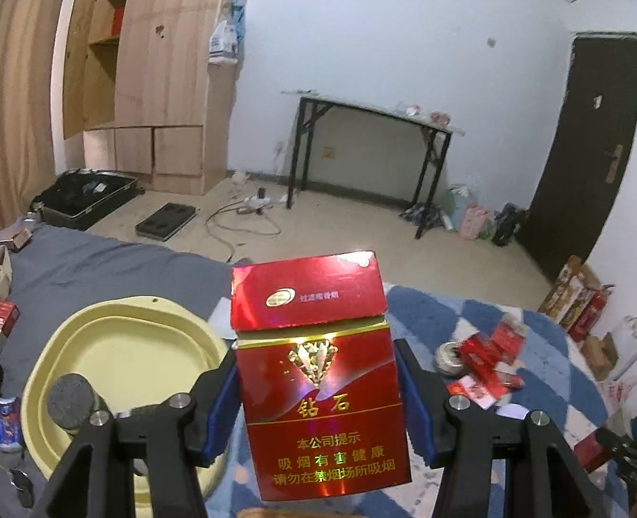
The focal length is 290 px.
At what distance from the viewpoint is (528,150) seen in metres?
1.681

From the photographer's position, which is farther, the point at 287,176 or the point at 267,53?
the point at 287,176

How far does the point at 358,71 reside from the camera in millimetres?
1598

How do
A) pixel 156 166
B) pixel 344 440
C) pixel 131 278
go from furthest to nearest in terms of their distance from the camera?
pixel 156 166, pixel 131 278, pixel 344 440

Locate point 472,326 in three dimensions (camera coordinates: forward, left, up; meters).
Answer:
(0.416, -0.249, -0.107)

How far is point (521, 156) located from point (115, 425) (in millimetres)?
2450

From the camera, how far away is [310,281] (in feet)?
0.322

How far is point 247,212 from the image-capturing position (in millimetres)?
1617

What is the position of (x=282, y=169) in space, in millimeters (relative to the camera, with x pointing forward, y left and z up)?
(2029, 256, 644)

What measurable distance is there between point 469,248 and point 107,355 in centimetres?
194.6

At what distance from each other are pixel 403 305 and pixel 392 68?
69.29 inches

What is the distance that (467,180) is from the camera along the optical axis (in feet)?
6.239

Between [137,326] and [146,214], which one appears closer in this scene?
[137,326]

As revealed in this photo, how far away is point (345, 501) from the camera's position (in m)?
0.211

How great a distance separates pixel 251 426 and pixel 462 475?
0.223 feet

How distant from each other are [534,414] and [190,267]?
0.475m

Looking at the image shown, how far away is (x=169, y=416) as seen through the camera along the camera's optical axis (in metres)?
0.064

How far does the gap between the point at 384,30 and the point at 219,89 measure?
111.7 centimetres

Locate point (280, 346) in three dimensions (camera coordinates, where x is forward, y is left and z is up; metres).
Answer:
(0.091, 0.012, -0.028)

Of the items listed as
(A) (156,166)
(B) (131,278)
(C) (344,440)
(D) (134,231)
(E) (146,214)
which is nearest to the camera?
(C) (344,440)

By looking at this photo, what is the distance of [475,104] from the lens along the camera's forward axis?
1593mm

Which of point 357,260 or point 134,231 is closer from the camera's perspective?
point 357,260

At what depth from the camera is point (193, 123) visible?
4.825 feet
